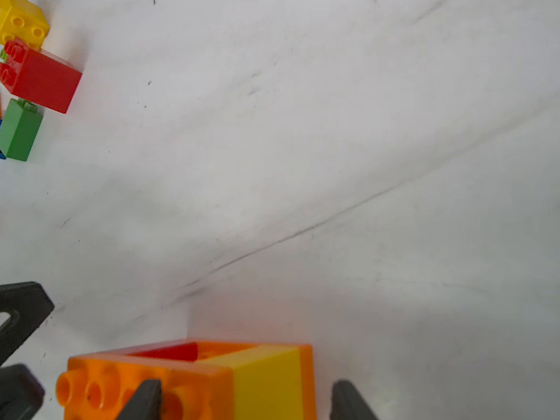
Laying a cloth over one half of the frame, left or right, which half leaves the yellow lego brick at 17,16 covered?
Left
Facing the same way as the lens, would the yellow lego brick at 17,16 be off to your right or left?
Left
